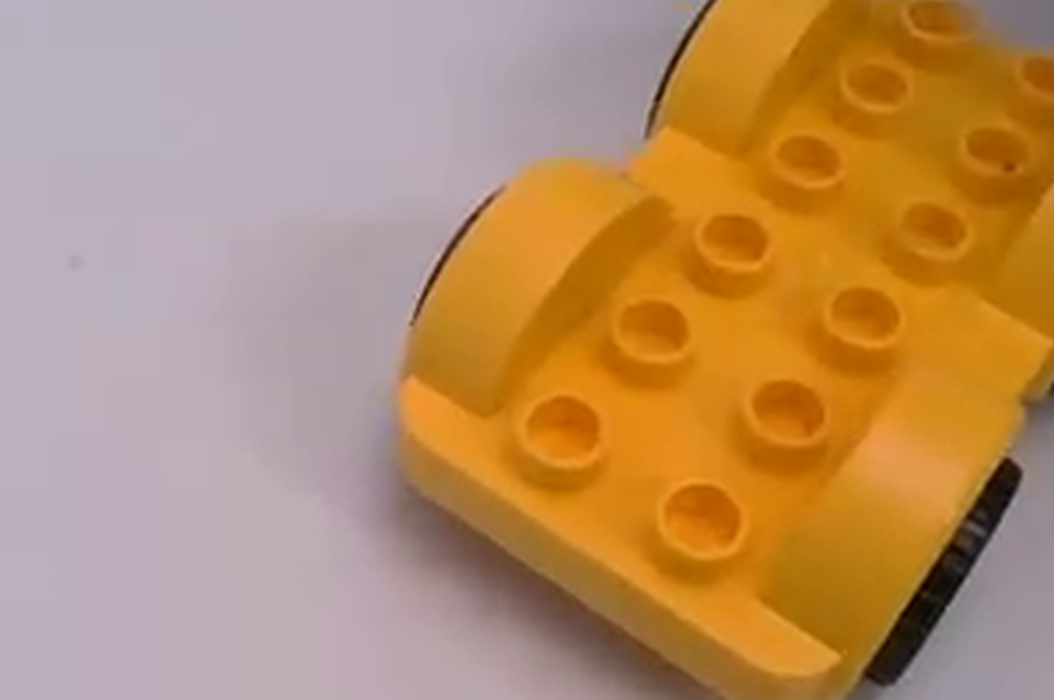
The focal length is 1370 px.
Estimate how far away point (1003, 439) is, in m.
0.126
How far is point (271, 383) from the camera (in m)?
0.162
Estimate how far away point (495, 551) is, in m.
0.153
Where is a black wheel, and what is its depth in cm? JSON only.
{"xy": [982, 519], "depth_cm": 12.9}
